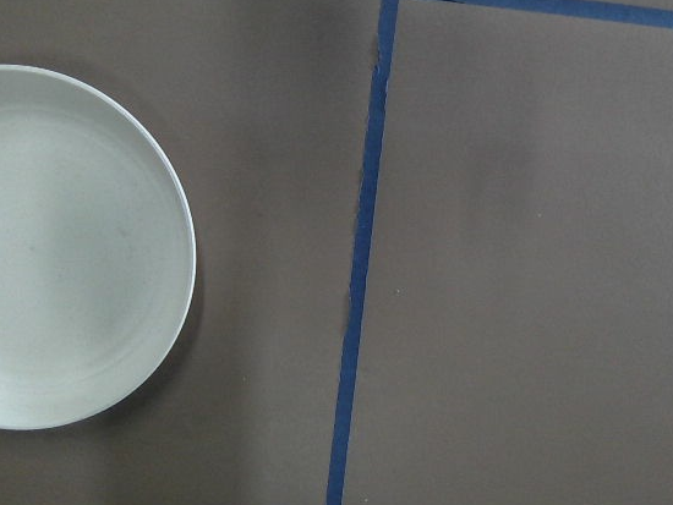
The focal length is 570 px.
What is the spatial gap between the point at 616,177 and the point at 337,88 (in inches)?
6.85

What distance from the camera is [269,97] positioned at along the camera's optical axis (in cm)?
33.4

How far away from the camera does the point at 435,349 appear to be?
34.5cm

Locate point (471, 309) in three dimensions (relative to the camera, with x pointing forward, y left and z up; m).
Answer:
(0.343, -0.083, -0.035)

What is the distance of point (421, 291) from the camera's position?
0.342 meters

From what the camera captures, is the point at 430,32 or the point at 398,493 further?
the point at 398,493

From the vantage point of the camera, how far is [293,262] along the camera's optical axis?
0.342m

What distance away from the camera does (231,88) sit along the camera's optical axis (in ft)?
1.095

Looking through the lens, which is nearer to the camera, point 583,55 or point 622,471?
point 583,55

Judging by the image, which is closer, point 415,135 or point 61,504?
point 415,135

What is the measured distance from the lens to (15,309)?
13.45 inches

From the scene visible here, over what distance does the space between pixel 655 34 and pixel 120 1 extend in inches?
12.21

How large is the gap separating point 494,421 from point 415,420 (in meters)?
0.050

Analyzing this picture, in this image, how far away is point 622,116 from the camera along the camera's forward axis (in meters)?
0.332

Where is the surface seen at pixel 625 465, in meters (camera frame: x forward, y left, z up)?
(0.350, -0.183, -0.135)

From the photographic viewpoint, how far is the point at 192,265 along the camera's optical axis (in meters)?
0.322

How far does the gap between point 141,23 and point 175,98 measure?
46 millimetres

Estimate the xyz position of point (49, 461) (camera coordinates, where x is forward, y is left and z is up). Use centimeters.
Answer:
(35.5, 18.0, -13.1)

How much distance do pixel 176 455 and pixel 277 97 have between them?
22.8cm

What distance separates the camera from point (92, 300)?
1.118 ft

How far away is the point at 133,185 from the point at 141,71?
0.067 metres
